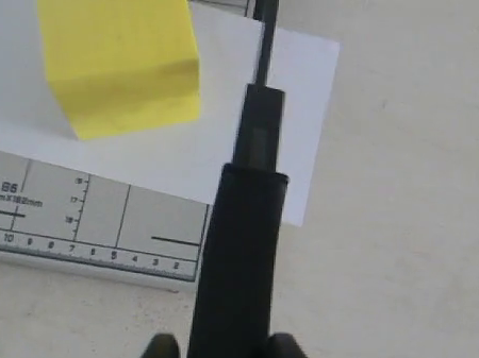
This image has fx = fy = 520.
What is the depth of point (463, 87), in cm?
31.9
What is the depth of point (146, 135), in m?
0.265
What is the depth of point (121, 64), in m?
0.208
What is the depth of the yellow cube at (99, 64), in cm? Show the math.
Actual size ~ 6.0 cm
Edges: (46, 71), (197, 53)
Size in pixels = sqrt((197 - 46)**2 + (71 - 53)**2) = 152 px
Distance = focal length * actual size / size in pixels = 520 * 6.0 / 152 = 20.5 cm
